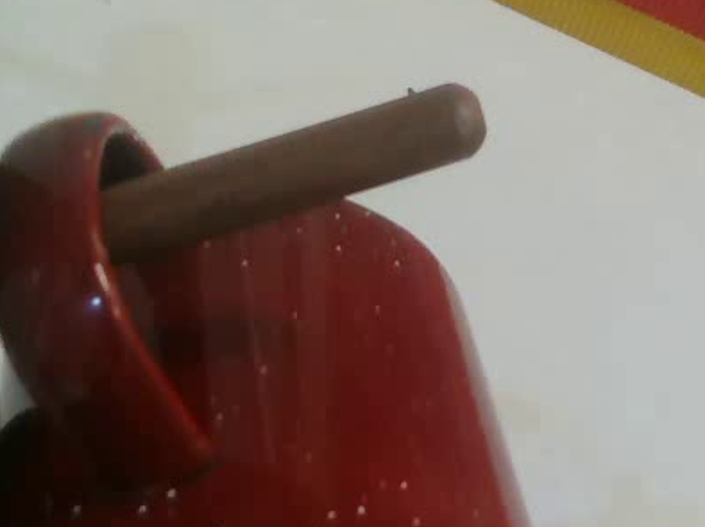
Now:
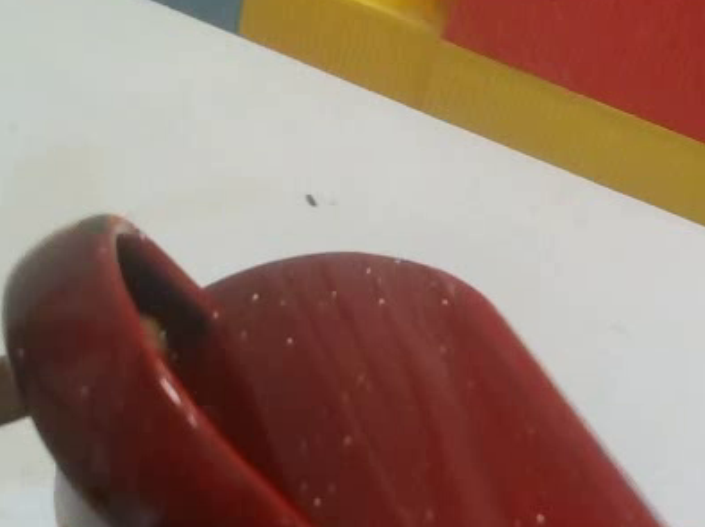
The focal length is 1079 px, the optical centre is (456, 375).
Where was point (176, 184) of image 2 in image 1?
[267, 67]
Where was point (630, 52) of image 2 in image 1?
out of view
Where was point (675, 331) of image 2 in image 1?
out of view
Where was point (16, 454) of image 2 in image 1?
hidden
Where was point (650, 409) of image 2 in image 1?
out of view
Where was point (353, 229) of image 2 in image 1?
hidden
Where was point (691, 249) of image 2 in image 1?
out of view
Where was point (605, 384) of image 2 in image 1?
out of view
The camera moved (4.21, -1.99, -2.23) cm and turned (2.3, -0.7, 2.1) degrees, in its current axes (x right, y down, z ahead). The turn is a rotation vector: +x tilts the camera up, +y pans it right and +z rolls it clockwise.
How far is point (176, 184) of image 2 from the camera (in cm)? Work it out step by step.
Same point in image 1: (267, 67)
Lens distortion: small
With the camera's turn undone = (267, 67) rotated by (-2.3, 0.7, -2.1) degrees = (272, 121)
Parallax in x = 272 - 176 = 96 px
Pixels from centre = 272 - 456 = -184 px
Depth = (focal length * move right - pixels from centre * move ahead) / parallax = (1079 * 4.21 - (-184) * (-2.23)) / 96 = (4542.59 - 410.32) / 96 = 4132.27 / 96 = 43.0 cm
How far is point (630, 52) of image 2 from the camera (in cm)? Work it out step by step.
Same point in image 1: out of view, so can't triangulate
Depth ~ 72.3 cm
